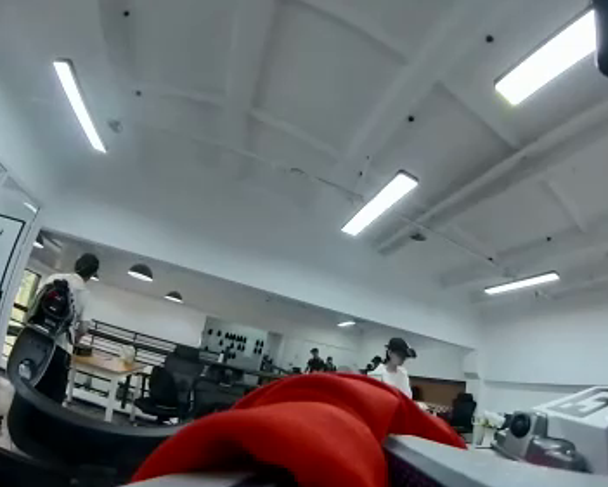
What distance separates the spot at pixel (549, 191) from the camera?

99.0 inches.

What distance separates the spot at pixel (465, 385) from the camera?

187.9 inches.

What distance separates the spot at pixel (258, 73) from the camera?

111.9 inches.

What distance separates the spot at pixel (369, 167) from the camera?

139.2 inches.

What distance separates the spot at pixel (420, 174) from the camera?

131.0 inches.

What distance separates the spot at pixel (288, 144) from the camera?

144.0 inches.

